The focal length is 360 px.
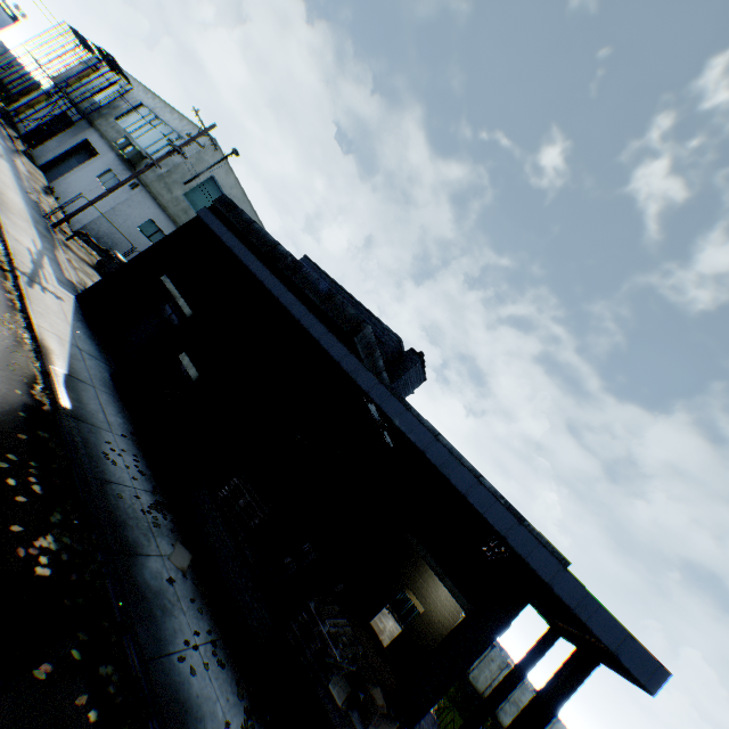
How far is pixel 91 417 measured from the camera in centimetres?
923

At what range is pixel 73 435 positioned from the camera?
8.09 m

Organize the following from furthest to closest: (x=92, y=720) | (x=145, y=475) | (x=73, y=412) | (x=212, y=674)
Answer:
(x=145, y=475) > (x=73, y=412) > (x=212, y=674) > (x=92, y=720)

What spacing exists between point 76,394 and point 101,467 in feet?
8.18

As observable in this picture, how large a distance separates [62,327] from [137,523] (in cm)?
736

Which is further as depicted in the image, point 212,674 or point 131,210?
point 131,210

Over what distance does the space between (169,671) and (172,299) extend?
11583mm

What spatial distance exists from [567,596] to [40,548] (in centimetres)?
834

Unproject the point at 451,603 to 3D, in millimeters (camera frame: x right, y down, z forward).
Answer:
(3971, 10874, 16609)

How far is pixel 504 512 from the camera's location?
21.1 feet

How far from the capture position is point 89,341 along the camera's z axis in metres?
12.4

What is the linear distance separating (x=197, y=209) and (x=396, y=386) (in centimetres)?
1942

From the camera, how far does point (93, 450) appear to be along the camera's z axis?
27.4 ft

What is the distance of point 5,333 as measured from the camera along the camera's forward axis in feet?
29.5

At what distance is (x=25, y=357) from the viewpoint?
9.02 m

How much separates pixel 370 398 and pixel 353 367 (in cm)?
90

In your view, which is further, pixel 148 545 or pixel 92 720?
pixel 148 545

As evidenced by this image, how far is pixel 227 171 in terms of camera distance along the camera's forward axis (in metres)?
24.0

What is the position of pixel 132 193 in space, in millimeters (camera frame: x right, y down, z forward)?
(-13852, -10244, 21781)

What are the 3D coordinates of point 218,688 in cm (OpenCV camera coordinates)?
(-262, 581, 654)

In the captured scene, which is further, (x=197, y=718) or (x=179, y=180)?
(x=179, y=180)

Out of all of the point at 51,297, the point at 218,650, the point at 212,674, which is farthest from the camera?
the point at 51,297

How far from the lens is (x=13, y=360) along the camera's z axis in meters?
8.50
